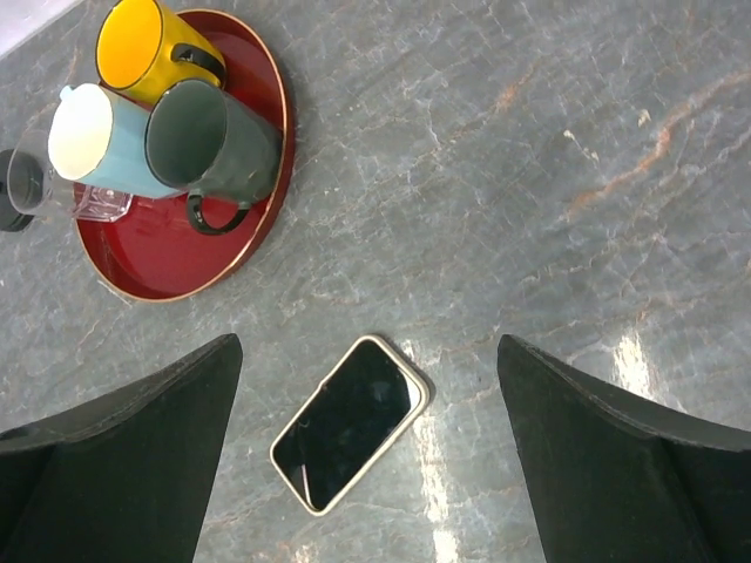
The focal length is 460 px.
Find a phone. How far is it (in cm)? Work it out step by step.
Location: (364, 405)
Endpoints: (313, 394), (379, 456)
Size in the image = sqrt((379 - 313)^2 + (456 - 394)^2) = 91 px
Physical size: about 7.5 cm
Distance = focal length * physical size / size in the image = 460 * 7.5 / 91 = 37.9 cm
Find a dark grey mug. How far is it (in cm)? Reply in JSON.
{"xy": [228, 134], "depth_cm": 34.7}
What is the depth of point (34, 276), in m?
0.589
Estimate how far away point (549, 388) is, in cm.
10.6
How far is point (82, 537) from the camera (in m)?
0.070
